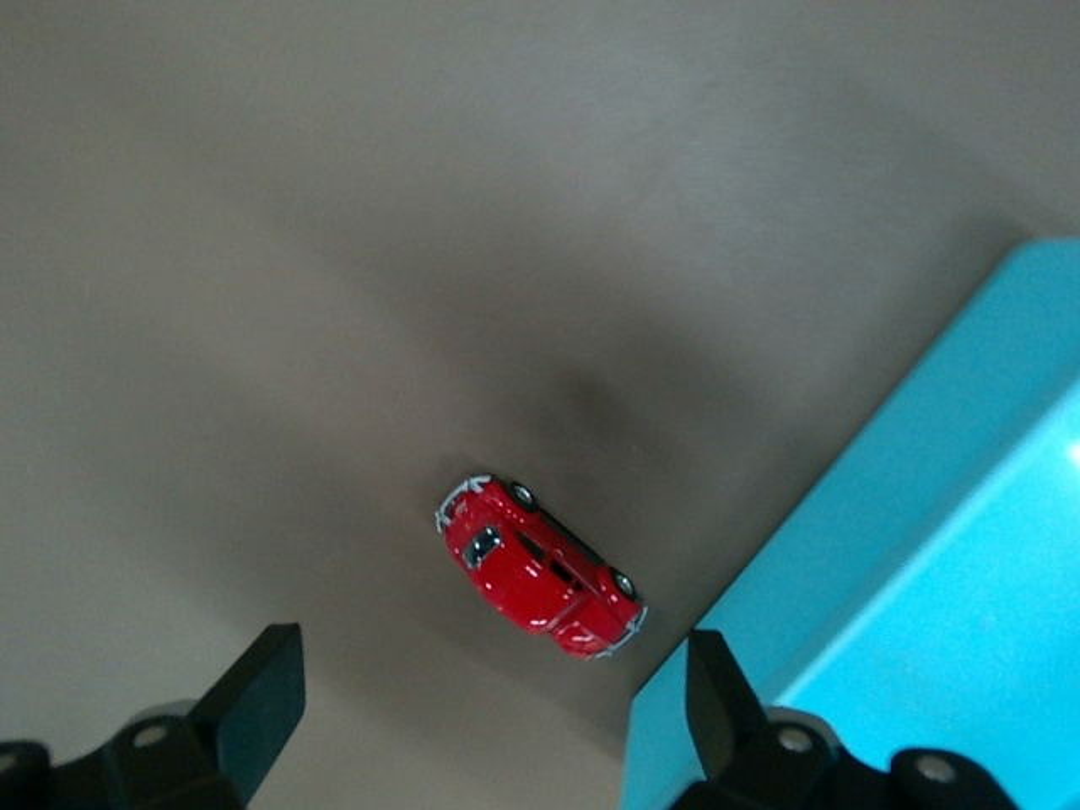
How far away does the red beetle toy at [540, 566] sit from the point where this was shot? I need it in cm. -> about 29.8 cm
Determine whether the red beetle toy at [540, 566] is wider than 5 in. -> no
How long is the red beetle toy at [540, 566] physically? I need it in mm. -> about 111 mm
